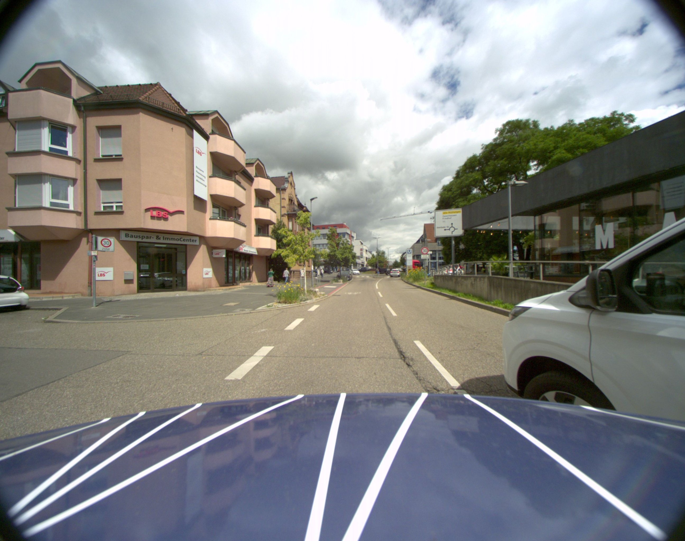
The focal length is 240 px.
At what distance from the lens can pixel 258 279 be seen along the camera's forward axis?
2403 cm

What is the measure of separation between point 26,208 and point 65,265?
120 inches

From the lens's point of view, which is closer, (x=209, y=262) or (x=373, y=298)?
(x=373, y=298)

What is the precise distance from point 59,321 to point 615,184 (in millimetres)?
18363

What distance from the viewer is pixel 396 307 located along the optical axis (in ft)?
34.1

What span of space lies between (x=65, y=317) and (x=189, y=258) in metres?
6.84

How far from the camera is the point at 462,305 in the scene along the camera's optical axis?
388 inches

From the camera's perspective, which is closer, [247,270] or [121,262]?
[121,262]

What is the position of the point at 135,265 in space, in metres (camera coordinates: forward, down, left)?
(13.25, -0.40, 11.49)

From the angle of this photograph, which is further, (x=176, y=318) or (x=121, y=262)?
(x=121, y=262)

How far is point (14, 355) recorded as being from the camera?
5.21 m

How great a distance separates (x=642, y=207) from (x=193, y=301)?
20.3m

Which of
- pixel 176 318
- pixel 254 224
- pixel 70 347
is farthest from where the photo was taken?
pixel 254 224

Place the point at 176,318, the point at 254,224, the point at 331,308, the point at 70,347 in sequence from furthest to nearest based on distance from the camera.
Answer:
the point at 254,224, the point at 331,308, the point at 176,318, the point at 70,347

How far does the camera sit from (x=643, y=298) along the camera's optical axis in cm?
145

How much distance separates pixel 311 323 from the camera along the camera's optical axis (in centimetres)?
773

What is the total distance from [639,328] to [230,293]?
17168 millimetres

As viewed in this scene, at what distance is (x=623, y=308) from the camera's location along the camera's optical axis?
144 cm

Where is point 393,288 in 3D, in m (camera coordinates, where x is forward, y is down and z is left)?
(19.13, 1.25, -3.98)

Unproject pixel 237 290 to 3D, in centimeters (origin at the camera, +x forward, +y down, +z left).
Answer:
(1737, 127, 768)

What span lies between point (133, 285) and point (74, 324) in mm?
6212

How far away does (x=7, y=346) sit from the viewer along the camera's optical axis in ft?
18.6

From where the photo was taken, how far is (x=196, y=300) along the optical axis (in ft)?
41.3
